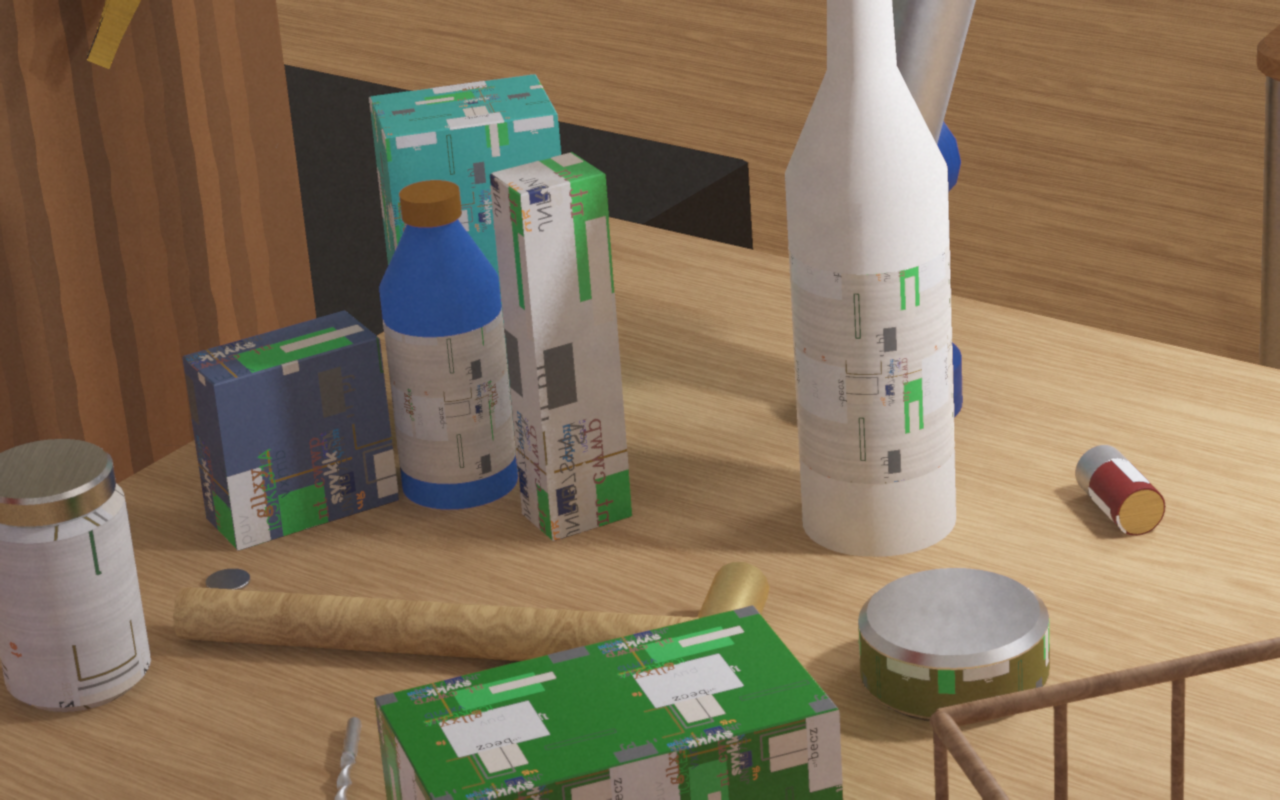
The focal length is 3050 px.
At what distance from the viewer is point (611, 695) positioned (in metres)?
1.261

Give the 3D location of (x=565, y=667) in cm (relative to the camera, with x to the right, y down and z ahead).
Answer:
(-3.1, 11.2, 128.4)

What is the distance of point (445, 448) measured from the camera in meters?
1.540

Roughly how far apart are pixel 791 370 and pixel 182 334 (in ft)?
1.667

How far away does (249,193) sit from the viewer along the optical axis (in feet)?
6.657

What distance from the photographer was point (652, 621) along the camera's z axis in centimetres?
139.0

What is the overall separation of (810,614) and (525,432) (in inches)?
6.98

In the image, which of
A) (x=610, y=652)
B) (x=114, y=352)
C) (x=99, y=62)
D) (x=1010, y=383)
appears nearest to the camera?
(x=610, y=652)

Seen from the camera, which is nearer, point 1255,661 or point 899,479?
point 1255,661

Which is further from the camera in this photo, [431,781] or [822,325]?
[822,325]

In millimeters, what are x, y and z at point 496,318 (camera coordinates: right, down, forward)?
(-72, -41, 1529)

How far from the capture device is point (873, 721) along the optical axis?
53.10 inches

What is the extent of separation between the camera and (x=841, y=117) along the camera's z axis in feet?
4.595

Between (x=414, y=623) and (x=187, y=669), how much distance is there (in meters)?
0.112

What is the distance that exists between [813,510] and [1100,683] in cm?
41.1

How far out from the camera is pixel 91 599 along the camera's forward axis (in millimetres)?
1377

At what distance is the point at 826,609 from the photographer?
1.439 m
